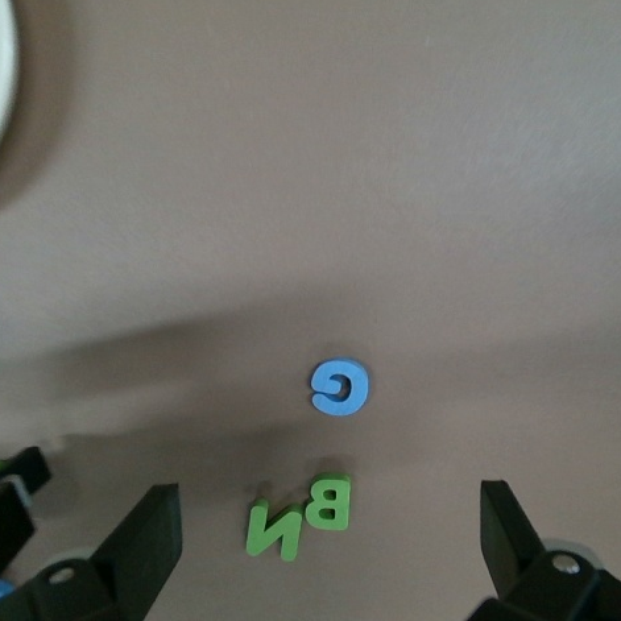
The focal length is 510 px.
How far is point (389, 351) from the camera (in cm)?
28.5
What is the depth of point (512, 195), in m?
0.272
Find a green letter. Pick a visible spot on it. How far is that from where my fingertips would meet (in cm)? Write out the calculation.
Where the fingertips would meet: at (330, 492), depth ≈ 16.4 cm
Green letter: at (327, 512), depth ≈ 29.8 cm
Ahead = object depth - fingertip depth = 29.8 - 16.4 = 13.4 cm
Right of the fingertips ≈ -1.1 cm
Down from the fingertips ≈ 6.1 cm
Distance = √(ahead² + right² + down²) = √(13.4² + (-1.1)² + 6.1²) = 14.8 cm
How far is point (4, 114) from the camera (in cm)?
25.3
